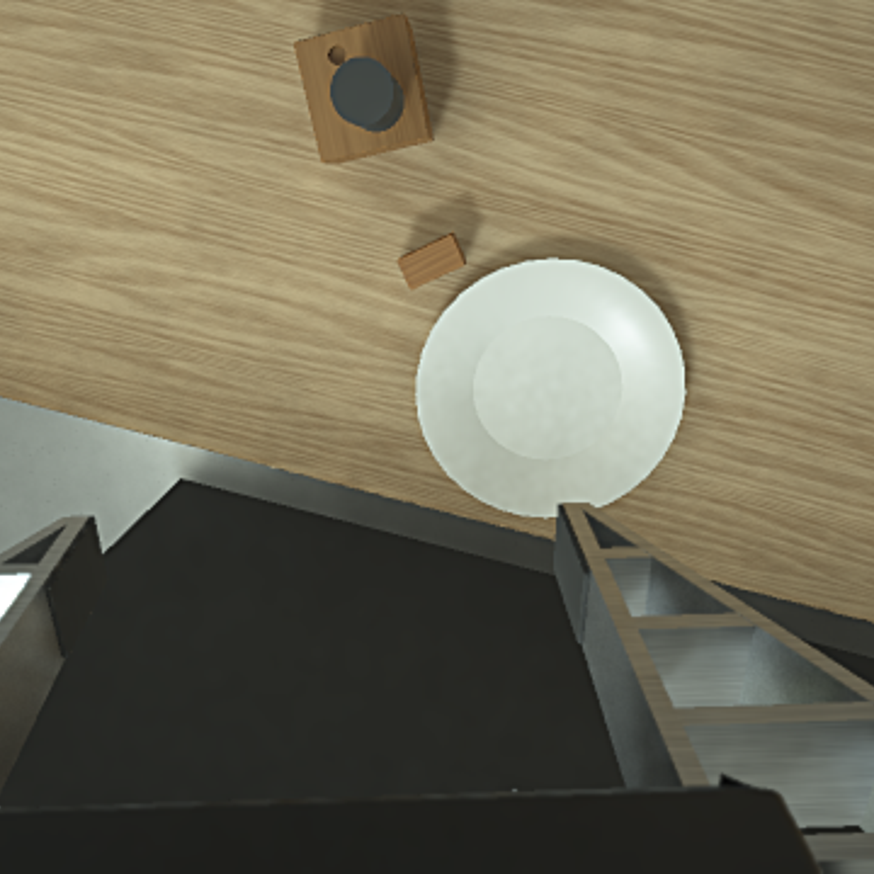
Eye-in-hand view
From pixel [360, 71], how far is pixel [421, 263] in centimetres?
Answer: 13.0
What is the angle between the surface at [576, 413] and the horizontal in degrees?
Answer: 0
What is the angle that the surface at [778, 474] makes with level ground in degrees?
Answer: 0
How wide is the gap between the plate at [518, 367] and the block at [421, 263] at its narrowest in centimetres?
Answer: 1.4
